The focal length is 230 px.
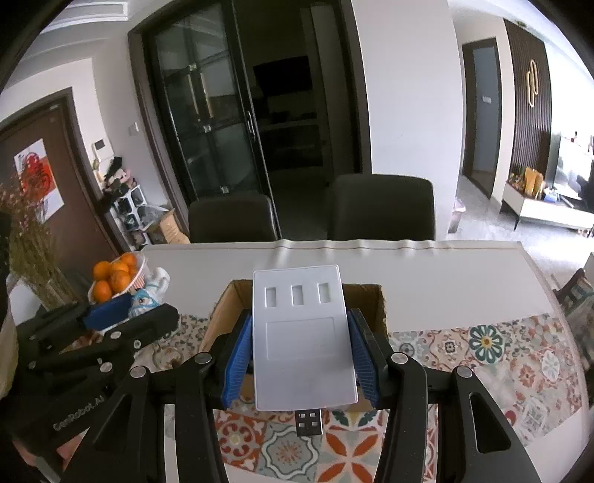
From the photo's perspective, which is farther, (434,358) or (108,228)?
(108,228)

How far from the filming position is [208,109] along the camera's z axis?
128.9 cm

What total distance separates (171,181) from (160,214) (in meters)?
0.29

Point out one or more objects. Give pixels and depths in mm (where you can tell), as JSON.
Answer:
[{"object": "white table", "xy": [446, 268], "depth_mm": 505}, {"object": "flat white USB hub", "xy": [301, 334], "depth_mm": 108}, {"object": "patterned runner", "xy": [501, 357]}]

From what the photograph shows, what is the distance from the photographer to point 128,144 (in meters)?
1.38

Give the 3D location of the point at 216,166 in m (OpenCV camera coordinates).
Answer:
(-0.641, -0.689, 1.587)

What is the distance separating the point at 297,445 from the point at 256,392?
29.0cm

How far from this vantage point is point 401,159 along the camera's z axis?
1.21 m

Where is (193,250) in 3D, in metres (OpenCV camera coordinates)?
(-0.376, -0.019, 0.745)

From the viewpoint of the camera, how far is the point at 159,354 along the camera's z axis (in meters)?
0.43

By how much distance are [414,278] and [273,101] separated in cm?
296.0

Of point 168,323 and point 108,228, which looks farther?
point 108,228

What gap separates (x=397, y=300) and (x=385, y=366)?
43.3 centimetres

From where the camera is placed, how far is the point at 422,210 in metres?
0.70

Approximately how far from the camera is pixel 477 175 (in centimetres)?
258.3

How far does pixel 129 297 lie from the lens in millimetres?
136

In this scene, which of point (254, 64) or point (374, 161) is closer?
point (374, 161)

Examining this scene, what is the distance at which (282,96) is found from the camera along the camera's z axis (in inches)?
96.50
